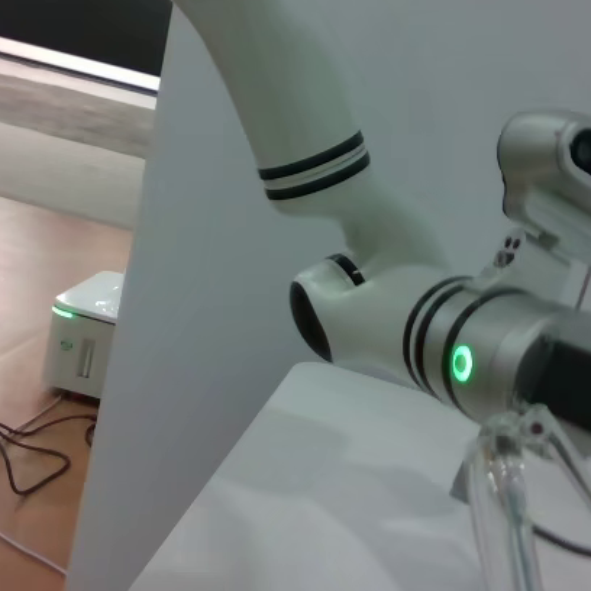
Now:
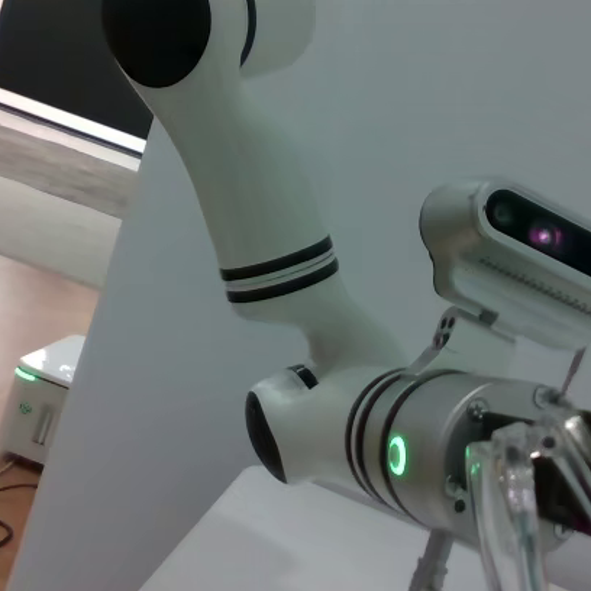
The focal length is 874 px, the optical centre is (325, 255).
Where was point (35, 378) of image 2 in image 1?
[73, 315]
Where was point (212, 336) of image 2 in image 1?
[247, 247]
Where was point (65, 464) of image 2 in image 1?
[124, 381]
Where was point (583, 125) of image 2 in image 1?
[590, 1]
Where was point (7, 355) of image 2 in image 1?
[40, 297]
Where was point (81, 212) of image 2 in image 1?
[92, 152]
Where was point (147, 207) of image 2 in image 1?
[170, 129]
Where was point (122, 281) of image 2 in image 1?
[155, 203]
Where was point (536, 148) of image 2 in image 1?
[546, 29]
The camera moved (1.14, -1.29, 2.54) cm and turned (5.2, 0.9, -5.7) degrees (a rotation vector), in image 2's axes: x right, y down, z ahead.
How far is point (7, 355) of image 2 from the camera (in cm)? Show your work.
Same point in image 1: (40, 297)
Lens distortion: small
Corrected for the turn = (40, 297) rotated by (-5.2, -0.9, 5.7) degrees = (16, 348)
Shift in x = 16 - 7 = 9 px, too small to triangulate
Estimated depth ~ 243.0 cm
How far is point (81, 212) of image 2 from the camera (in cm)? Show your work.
Same point in image 1: (92, 152)
Lens distortion: small
Corrected for the turn = (92, 152) rotated by (-5.2, -0.9, 5.7) degrees = (87, 208)
Shift in x = 87 - 81 = 6 px, too small to triangulate
Estimated depth ~ 379.6 cm
